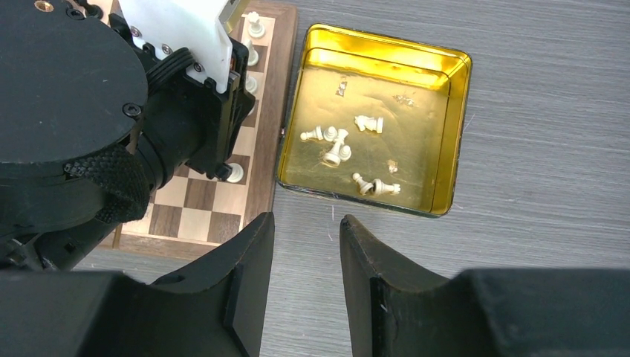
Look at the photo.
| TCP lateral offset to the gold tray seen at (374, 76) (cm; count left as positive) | -7.7 |
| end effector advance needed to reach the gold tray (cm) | 24.7 |
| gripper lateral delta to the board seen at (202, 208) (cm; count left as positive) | 10.7 |
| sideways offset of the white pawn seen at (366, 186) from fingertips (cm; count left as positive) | -6.2 |
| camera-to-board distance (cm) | 32.6 |
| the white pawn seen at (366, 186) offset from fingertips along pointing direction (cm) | 13.2 |
